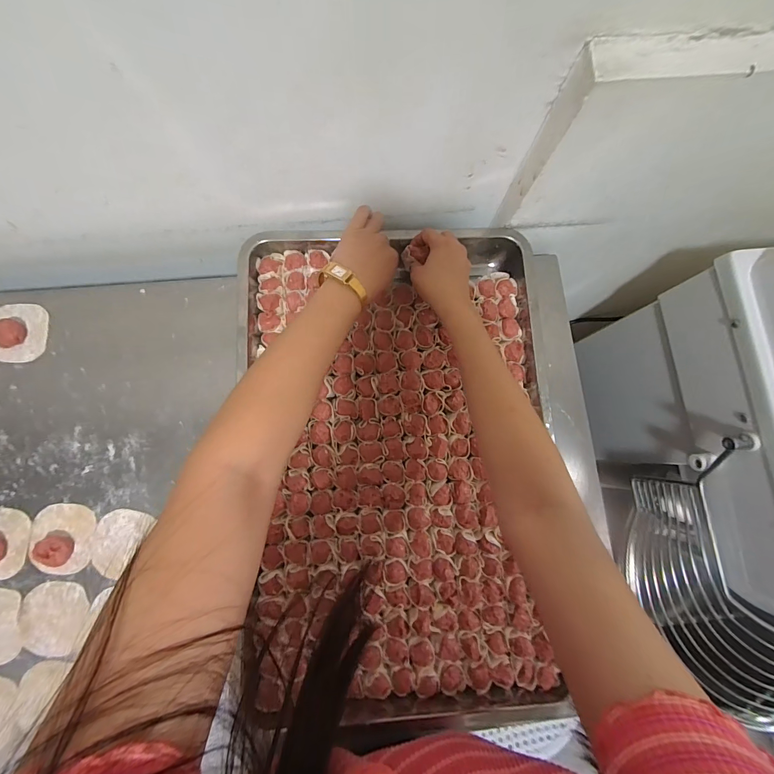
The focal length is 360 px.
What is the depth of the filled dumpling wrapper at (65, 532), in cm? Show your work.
Edge pixels: (62, 503), (62, 576)
Physical size ≈ 9.0 cm
Size in pixels = 576 - 503 = 73 px
Distance = focal length * physical size / size in pixels = 360 * 9.0 / 73 = 44.4 cm
